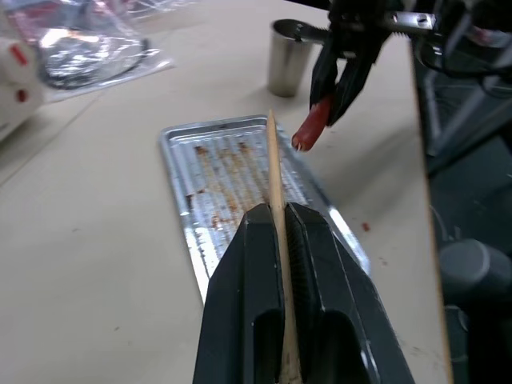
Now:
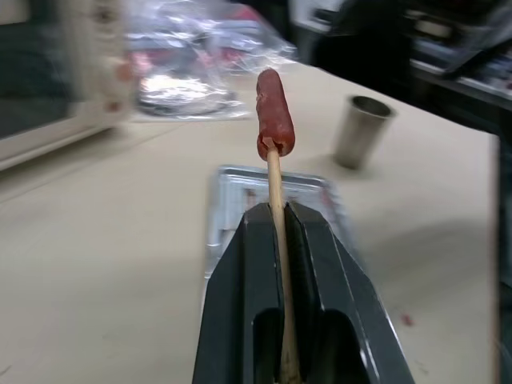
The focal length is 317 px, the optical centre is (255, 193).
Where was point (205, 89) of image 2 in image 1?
[113, 43]
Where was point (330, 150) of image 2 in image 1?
[264, 82]
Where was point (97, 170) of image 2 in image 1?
[34, 169]
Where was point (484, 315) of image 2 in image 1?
[422, 202]
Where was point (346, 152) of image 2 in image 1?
[279, 81]
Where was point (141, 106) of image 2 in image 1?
[49, 81]
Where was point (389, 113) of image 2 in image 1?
[310, 32]
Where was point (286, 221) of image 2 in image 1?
on the gripper
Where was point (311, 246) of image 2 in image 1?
on the gripper
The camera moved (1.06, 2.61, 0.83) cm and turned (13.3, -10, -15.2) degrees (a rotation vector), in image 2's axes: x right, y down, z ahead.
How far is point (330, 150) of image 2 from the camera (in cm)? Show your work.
Same point in image 1: (264, 82)
Lens distortion: small
With the camera's turn undone = (264, 82) rotated by (-13.3, 10, 15.2) degrees = (337, 170)
Shift in y = 170 - 150 = 20 px
Pixels from centre = 170 - 193 = -23 px
Depth = (focal length * move down - pixels from centre * move ahead) / shift = (317 * 2.61 - (-23) * 0.83) / 20 = (827.37 - (-19.09)) / 20 = 846.46 / 20 = 42.3 cm
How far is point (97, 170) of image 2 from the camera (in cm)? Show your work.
Same point in image 1: (34, 169)
Lens distortion: small
With the camera's turn undone = (34, 169) rotated by (-13.3, 10, 15.2) degrees = (112, 196)
Shift in y = 196 - 170 = 26 px
Pixels from centre = 196 - 193 = 3 px
Depth = (focal length * move down - pixels from centre * move ahead) / shift = (317 * 2.61 - 3 * 0.83) / 26 = (827.37 - 2.49) / 26 = 824.88 / 26 = 31.7 cm
